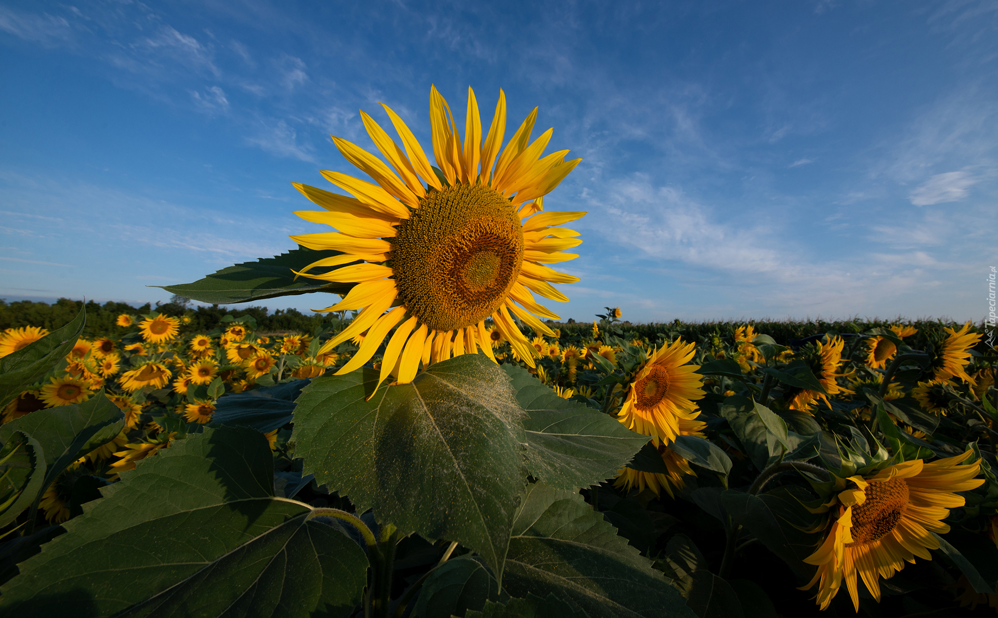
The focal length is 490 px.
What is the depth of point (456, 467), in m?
0.308
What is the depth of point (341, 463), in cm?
32.7
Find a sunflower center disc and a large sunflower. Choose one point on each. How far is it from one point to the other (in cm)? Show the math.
Sunflower center disc: at (457, 255), depth ≈ 39.4 cm
Large sunflower: at (443, 238), depth ≈ 39.1 cm
Gap in the image plane ≈ 1.8 cm
Depth gap = 39.4 - 39.1 = 0.3 cm
Total distance = √(gap in the image plane² + depth gap²) = √(1.8² + 0.3²) = 1.8 cm
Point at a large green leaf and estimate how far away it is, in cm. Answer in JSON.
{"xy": [421, 450], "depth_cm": 31.9}
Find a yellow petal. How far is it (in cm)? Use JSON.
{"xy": [350, 224], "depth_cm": 36.8}
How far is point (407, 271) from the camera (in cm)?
39.2
